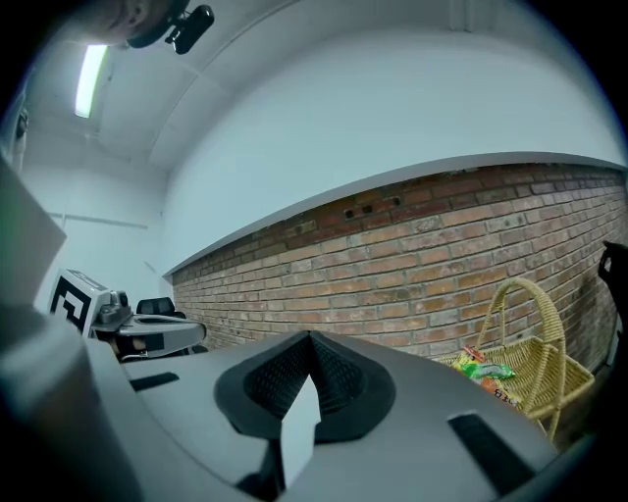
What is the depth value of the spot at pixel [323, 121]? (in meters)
0.512 meters
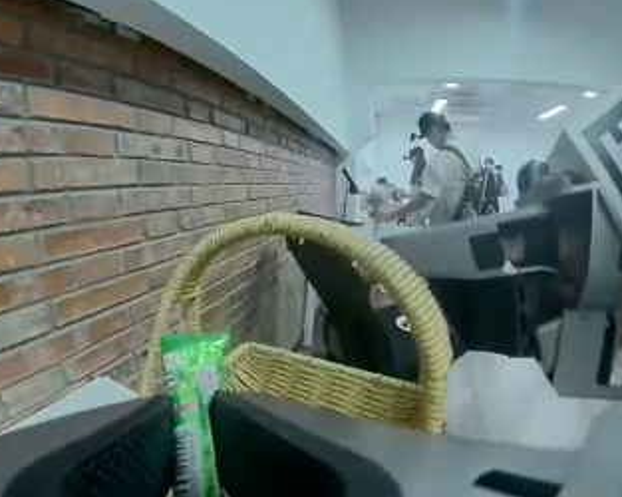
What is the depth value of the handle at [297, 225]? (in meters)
0.124 meters
